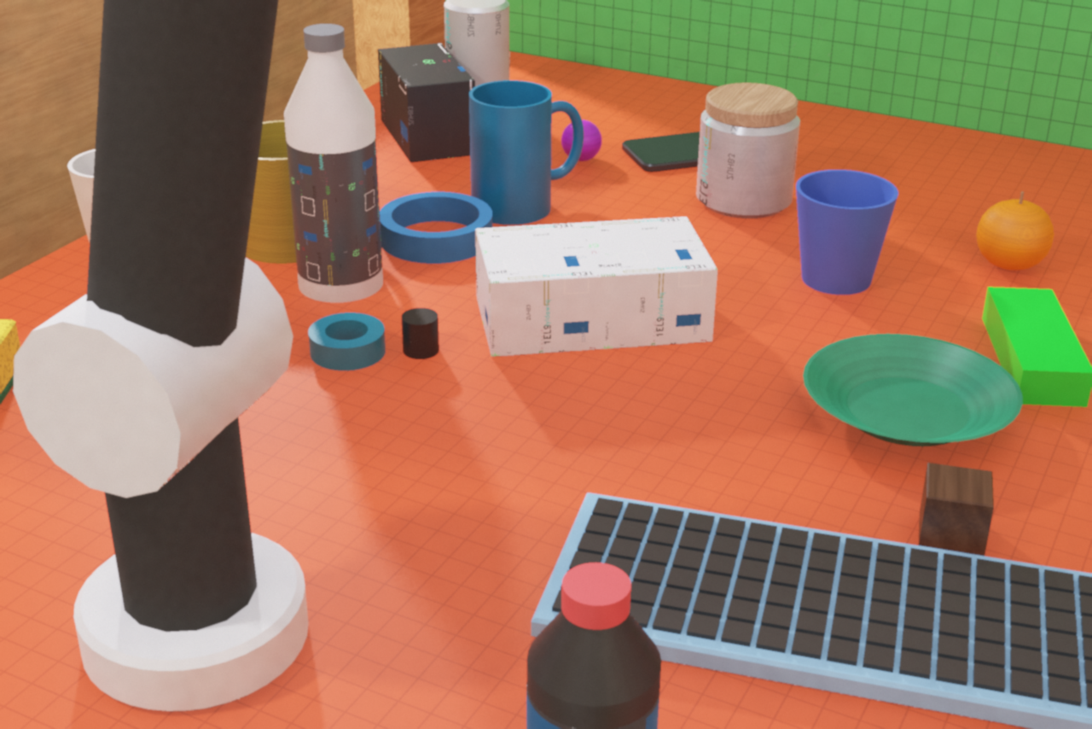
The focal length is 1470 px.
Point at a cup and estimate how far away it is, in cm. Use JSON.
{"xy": [842, 231], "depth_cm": 115.7}
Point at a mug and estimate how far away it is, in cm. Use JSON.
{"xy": [517, 148], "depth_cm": 127.4}
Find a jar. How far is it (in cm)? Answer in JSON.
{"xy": [747, 150], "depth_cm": 128.7}
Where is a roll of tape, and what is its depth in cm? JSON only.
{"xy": [346, 341], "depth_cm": 107.9}
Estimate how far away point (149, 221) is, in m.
0.646
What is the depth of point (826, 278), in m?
1.188
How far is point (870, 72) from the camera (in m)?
1.550
